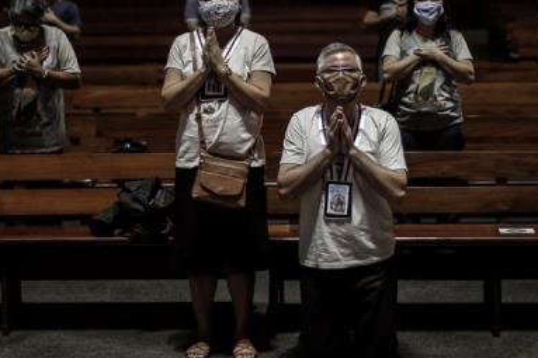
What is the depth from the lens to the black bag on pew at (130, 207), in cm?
604.7
